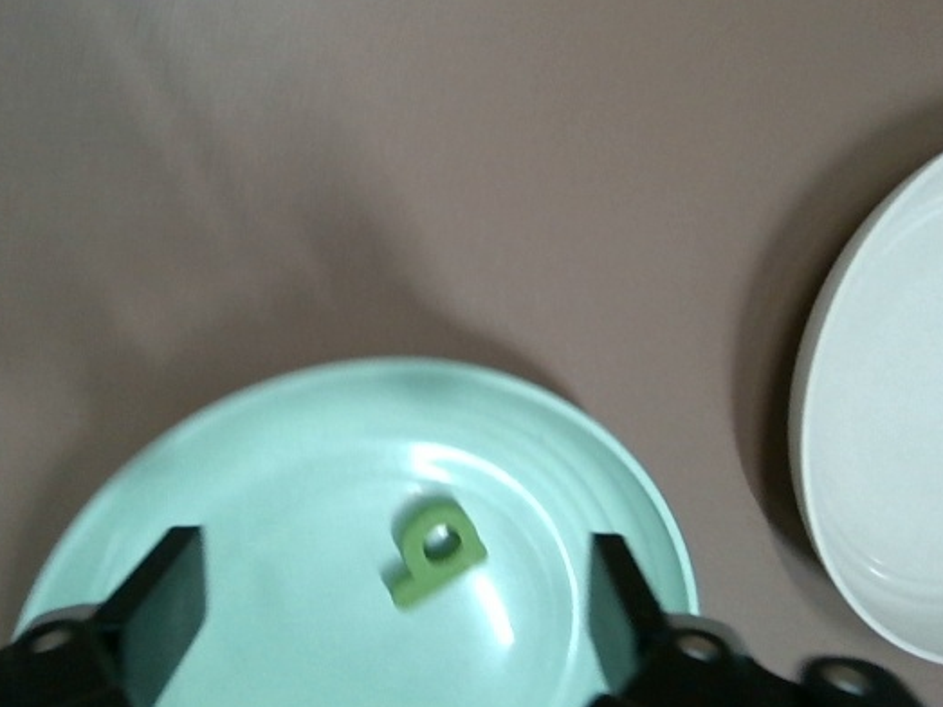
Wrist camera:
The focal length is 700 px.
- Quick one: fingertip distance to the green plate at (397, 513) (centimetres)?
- 5.1cm.
